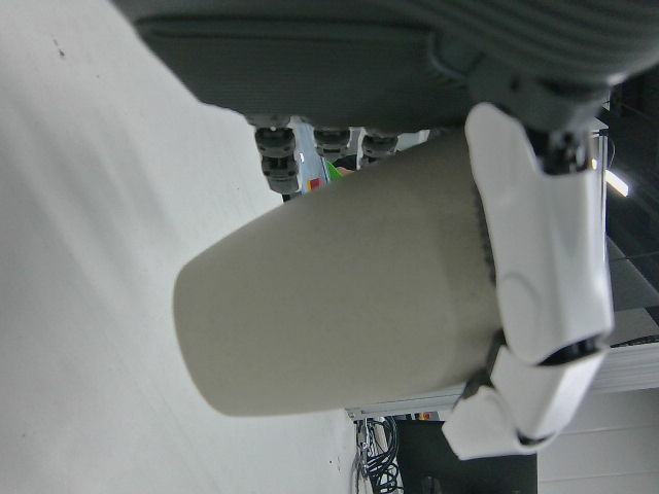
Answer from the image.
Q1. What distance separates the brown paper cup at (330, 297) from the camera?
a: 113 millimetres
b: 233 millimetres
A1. a

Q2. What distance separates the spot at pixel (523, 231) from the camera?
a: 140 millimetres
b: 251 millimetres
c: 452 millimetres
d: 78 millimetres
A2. d

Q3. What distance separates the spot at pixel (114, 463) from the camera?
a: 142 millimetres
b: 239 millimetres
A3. b

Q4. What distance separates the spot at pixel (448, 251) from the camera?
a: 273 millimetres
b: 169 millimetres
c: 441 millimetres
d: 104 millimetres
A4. d

